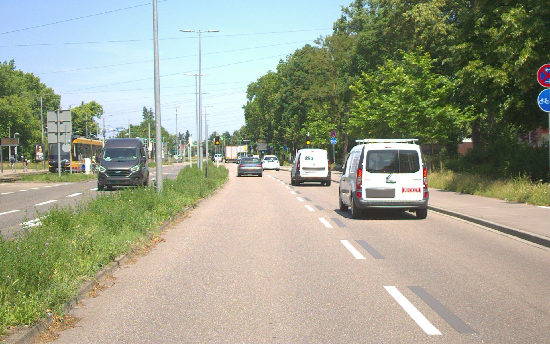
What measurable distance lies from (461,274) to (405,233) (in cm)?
602

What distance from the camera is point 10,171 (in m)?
30.0

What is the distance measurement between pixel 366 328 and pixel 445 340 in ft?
2.59

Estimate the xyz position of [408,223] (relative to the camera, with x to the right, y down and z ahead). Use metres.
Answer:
(2.88, 1.17, 20.93)

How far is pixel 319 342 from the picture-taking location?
311 inches

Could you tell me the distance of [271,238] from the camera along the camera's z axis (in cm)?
1744

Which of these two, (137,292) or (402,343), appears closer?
(402,343)

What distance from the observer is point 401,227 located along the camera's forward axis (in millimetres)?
20205

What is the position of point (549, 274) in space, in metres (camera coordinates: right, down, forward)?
(3.52, 1.34, 12.49)

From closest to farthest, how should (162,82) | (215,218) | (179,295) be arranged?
(179,295) < (215,218) < (162,82)

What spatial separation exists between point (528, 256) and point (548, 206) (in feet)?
33.9

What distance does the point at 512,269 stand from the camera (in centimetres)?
1309

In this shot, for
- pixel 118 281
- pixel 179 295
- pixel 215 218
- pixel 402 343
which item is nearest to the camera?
pixel 402 343

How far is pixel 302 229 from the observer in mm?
19334

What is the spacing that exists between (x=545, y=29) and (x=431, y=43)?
889 inches

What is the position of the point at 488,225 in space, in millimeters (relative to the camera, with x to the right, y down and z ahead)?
(4552, 1191, 20721)

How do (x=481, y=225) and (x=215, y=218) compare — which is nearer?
(x=481, y=225)

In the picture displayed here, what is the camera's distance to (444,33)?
5173 cm

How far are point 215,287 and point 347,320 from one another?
2.46 m

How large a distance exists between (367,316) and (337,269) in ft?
12.2

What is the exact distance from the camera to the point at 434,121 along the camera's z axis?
145ft

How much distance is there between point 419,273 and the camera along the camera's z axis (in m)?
12.5

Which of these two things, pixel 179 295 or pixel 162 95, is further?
pixel 162 95
